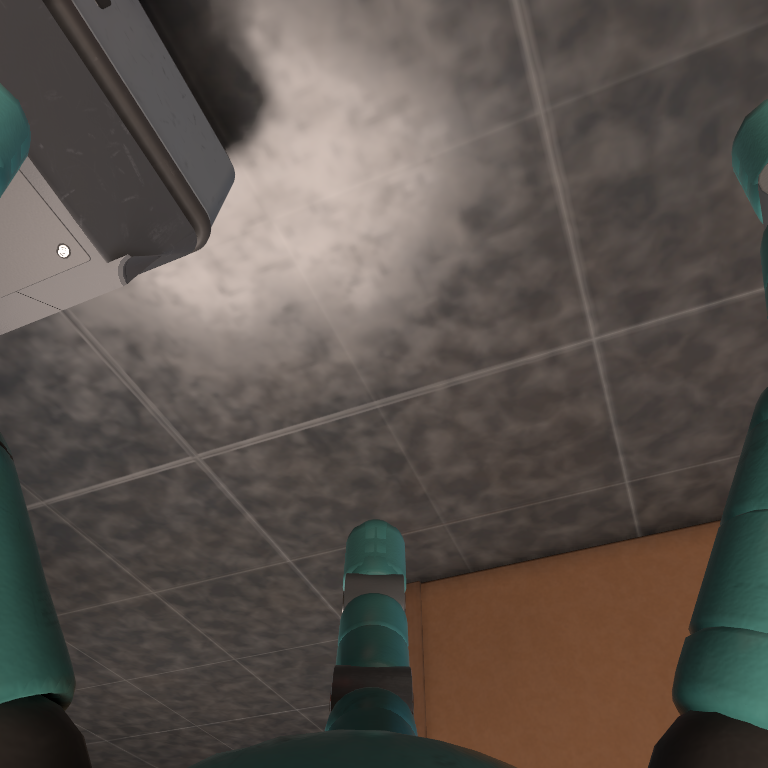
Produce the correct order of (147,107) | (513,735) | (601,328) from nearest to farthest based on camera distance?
1. (147,107)
2. (601,328)
3. (513,735)

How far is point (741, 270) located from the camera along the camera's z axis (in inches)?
27.74

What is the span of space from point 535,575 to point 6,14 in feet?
3.350

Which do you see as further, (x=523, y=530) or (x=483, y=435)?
(x=523, y=530)

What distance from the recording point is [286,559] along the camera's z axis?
110.1cm

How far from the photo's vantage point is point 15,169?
0.339 feet

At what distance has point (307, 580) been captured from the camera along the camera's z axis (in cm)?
114.6

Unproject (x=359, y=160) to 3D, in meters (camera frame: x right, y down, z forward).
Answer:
(-0.025, -0.231, 0.626)

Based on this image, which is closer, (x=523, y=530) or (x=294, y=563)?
(x=523, y=530)

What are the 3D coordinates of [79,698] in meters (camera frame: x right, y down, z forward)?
(-0.760, 0.785, 1.509)

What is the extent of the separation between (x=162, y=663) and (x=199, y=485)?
66.2 centimetres

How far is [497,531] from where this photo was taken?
103.9cm

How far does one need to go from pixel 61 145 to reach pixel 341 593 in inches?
38.33

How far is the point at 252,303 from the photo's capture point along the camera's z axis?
2.432ft

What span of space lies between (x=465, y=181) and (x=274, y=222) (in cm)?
21.3

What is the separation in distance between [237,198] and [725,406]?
70.3 cm

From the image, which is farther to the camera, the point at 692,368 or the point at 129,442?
the point at 129,442

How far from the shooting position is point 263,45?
55.7cm

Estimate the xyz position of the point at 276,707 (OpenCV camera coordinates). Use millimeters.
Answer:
(-272, 820, 1532)

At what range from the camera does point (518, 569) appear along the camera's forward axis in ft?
3.551

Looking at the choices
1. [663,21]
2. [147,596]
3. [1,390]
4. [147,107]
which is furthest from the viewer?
[147,596]

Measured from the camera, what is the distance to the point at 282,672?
1.402 metres

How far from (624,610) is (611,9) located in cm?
83.1
